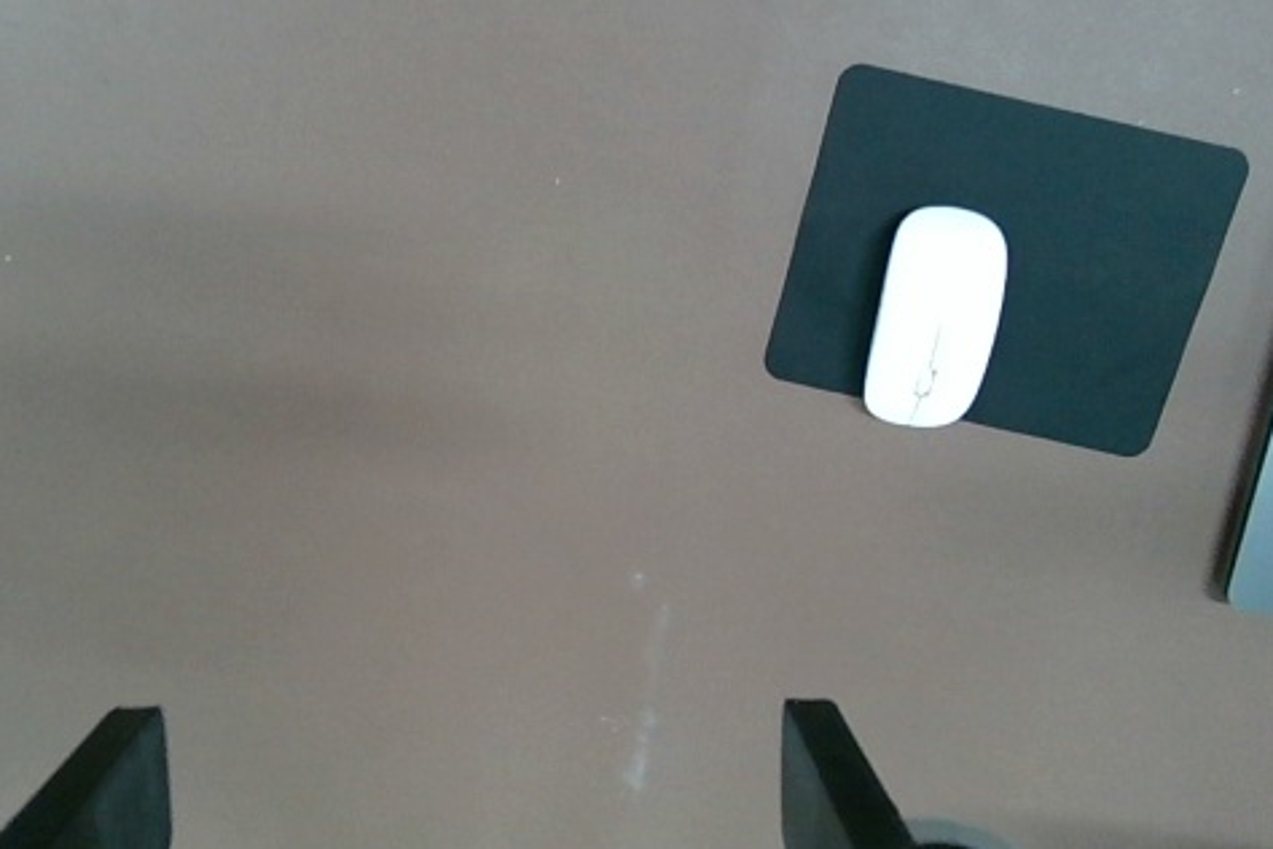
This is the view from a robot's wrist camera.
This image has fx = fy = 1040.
Side to side, the width of the mouse is about 0.060 metres.
The overall length of the mouse works out to 0.110 metres.
